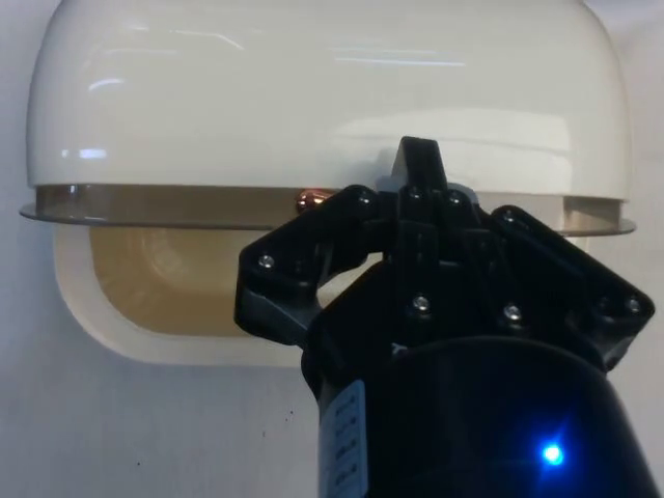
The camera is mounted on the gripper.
Compute the depth of the spot at (592, 74) in camera coordinates. Answer: Maybe 300 mm.
What's the extra depth of the box near (72, 280) beyond the spot at (240, 214)? Answer: Close to 122 mm.
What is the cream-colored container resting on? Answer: A pale, light-grey surface.
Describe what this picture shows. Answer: A black robotic gripper with a glowing blue light reaches toward a glossy cream-colored container with a rounded cover, resting on a pale surface.
What's the distance from my viewpoint to the lid near (322, 93)? Answer: Somewhere near 288 mm.
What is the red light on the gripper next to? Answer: The light is blue, not red.
Determine the distance from the lid near (322, 93) to the spot at (479, 44). Answer: approx 76 mm
